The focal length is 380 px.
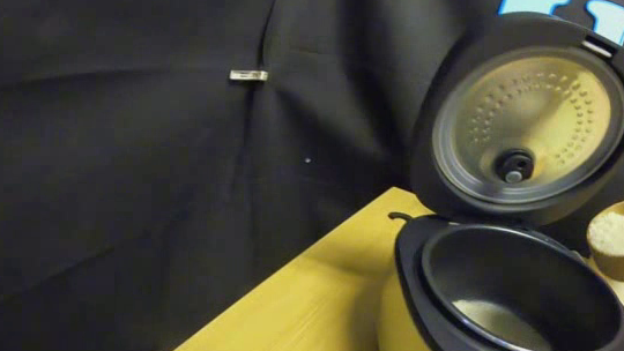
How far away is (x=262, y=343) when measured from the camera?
378 millimetres

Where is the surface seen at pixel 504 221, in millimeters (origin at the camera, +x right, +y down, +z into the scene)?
(216, 55, 373)

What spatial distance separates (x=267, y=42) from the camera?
35.20 inches

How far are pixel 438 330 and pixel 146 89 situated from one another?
0.710 m

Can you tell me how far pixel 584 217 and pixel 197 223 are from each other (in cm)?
94.4

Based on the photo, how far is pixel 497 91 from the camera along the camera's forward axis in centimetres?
30.1

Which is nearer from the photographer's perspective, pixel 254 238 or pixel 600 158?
pixel 600 158

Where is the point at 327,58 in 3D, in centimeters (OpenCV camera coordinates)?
(2.0, -32.8, 87.9)

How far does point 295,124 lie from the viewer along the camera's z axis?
3.077 feet

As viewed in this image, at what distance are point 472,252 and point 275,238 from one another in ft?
2.297

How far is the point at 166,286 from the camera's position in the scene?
0.864 m

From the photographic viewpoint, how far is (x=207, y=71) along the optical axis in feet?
2.620

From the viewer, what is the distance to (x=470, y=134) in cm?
33.8

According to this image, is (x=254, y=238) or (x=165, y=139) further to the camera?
(x=254, y=238)

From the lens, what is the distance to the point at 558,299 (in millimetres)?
323

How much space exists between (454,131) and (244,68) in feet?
2.240

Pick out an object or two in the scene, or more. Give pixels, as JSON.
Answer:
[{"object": "rice cooker", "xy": [498, 334]}]

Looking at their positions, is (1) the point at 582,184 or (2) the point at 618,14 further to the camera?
(2) the point at 618,14
